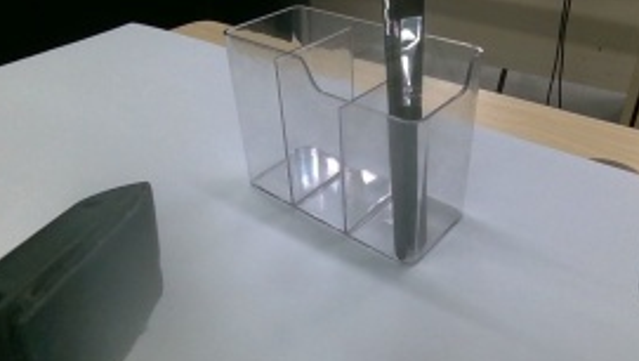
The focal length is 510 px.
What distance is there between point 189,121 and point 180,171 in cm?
6.9

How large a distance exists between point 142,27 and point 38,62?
123 mm

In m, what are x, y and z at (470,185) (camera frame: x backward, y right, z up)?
(-0.316, 0.095, -0.003)

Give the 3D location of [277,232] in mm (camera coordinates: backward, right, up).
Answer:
(-293, -23, -29)

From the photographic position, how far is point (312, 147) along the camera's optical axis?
26.7 cm

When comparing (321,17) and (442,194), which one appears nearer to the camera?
(442,194)

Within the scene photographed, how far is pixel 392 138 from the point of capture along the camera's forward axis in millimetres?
224

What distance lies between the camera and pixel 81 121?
0.420 m

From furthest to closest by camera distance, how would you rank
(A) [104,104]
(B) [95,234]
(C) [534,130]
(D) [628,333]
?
1. (A) [104,104]
2. (C) [534,130]
3. (D) [628,333]
4. (B) [95,234]

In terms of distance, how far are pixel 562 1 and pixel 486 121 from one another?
1.056 m

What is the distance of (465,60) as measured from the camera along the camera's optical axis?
0.244m

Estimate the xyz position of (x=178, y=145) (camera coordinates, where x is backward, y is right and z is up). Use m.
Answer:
(-0.380, -0.102, 0.026)

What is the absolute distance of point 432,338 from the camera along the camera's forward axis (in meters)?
0.226

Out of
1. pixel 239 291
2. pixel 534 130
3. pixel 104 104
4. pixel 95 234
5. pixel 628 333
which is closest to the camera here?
pixel 95 234

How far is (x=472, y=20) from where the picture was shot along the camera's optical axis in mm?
1439

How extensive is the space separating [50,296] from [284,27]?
26.2 cm

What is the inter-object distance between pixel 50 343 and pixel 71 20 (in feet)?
3.176

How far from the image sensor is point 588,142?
0.386 m

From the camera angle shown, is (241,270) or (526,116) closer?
(241,270)

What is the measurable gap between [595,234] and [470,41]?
131.7 cm

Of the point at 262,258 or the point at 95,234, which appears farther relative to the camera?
the point at 262,258

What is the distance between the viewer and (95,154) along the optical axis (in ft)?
1.237

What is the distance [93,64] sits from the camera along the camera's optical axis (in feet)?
1.704
